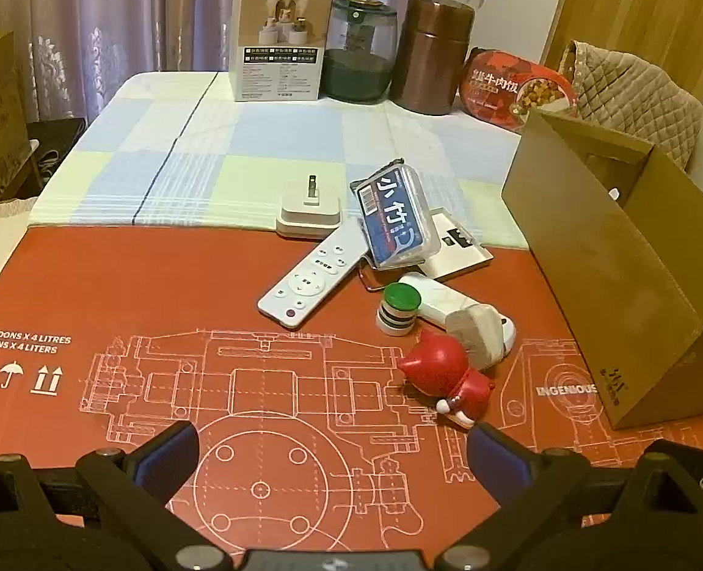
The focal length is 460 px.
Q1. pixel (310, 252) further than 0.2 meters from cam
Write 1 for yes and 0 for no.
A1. 1

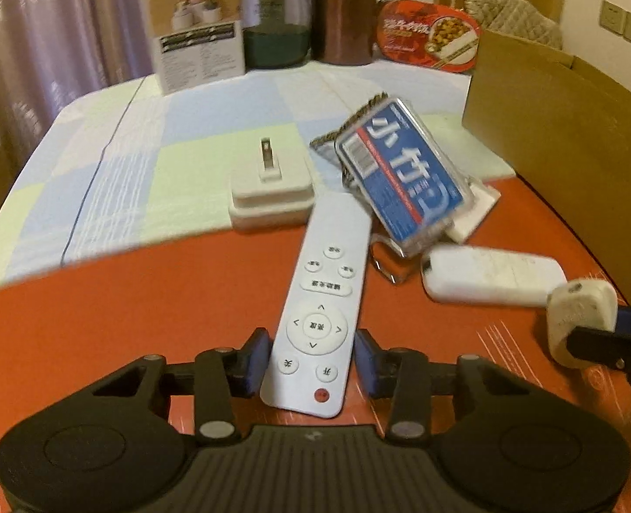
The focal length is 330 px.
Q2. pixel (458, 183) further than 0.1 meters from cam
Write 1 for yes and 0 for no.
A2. 1

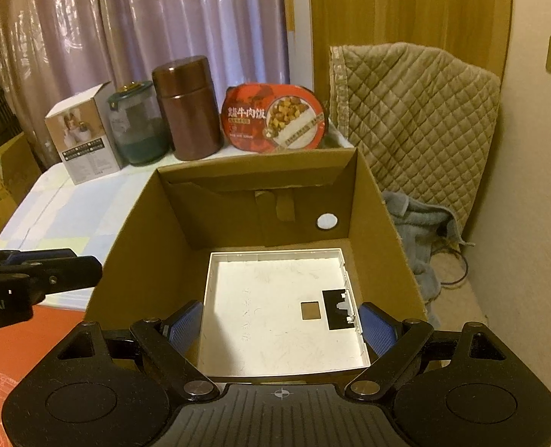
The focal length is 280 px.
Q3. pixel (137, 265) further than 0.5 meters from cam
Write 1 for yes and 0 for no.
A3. 0

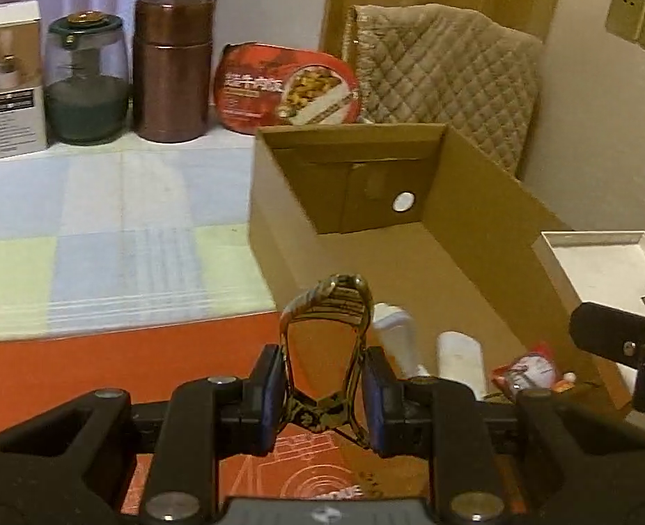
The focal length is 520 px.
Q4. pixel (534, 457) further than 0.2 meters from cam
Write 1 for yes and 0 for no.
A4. 0

